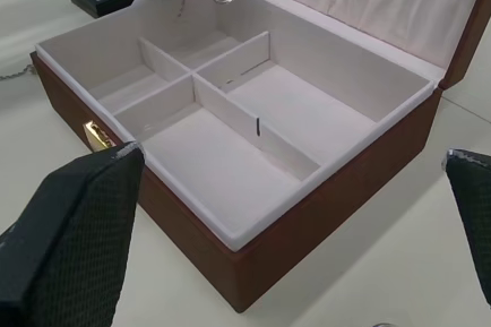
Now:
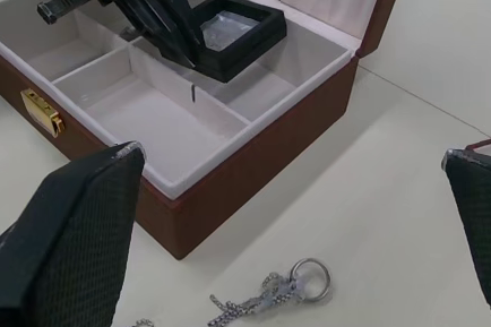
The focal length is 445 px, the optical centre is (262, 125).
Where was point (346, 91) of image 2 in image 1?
[427, 125]
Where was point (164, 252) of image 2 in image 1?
[224, 304]
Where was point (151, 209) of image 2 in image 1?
[210, 259]
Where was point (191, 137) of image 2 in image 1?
[255, 174]
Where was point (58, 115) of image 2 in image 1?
hidden
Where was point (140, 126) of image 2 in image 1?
[201, 162]
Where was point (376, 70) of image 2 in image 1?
[459, 101]
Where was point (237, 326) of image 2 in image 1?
out of view
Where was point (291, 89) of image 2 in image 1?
[368, 126]
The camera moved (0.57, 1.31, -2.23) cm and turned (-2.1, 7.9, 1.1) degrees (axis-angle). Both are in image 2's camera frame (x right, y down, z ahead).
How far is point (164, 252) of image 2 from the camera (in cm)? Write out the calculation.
Match in image 1: (224, 304)
Lens distortion: small
With the camera's turn undone = (224, 304) rotated by (2.1, -7.9, -1.1) degrees = (165, 290)
Parallax in y = 290 - 252 = 38 px
Pixels from centre = 290 - 125 = 165 px
Depth = (focal length * move down - pixels from centre * move ahead) / parallax = (445 * 1.31 - 165 * (-2.23)) / 38 = (582.95 - (-367.95)) / 38 = 950.9 / 38 = 25.0 cm
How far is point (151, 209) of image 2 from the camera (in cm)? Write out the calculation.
Match in image 1: (210, 259)
Lens distortion: small
With the camera's turn undone = (210, 259) rotated by (2.1, -7.9, -1.1) degrees = (150, 246)
Parallax in y = 246 - 209 = 37 px
Pixels from centre = 246 - 125 = 121 px
Depth = (focal length * move down - pixels from centre * move ahead) / parallax = (445 * 1.31 - 121 * (-2.23)) / 37 = (582.95 - (-269.83)) / 37 = 852.78 / 37 = 23.0 cm
